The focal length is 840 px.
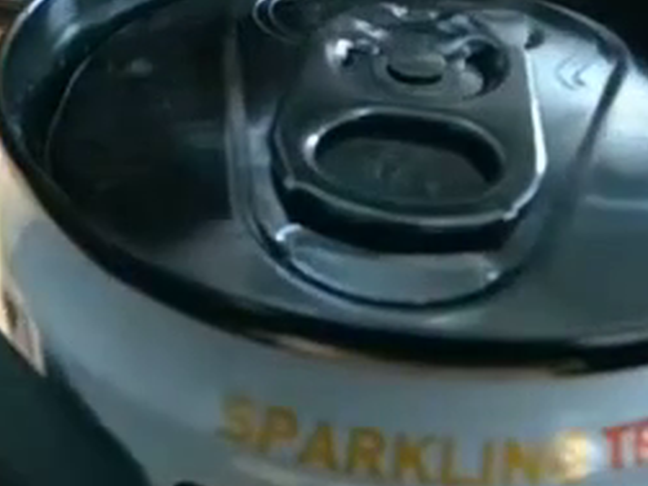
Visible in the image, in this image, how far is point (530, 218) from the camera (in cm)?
6.5

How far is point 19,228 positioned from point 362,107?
0.093 ft

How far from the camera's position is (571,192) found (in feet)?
0.220

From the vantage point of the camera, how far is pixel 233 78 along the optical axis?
0.240 feet

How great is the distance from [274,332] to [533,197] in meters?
0.026

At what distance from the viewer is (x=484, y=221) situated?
0.202 feet

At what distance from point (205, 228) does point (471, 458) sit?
0.024 meters

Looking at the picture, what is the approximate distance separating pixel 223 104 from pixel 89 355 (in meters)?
0.025

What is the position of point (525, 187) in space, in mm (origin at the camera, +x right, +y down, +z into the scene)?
(15, -4, 65)

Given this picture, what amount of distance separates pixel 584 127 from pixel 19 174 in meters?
0.046

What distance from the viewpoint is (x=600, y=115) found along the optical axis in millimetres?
74

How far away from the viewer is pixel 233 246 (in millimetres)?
60

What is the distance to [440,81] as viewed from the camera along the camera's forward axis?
0.072m

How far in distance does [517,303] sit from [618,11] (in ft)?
0.132

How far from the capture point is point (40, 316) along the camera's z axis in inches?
2.32

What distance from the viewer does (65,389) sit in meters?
0.059

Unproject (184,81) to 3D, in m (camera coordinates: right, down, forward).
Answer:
(-0.012, -0.014, 0.073)

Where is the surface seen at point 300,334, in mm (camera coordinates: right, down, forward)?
(-1, 5, 48)
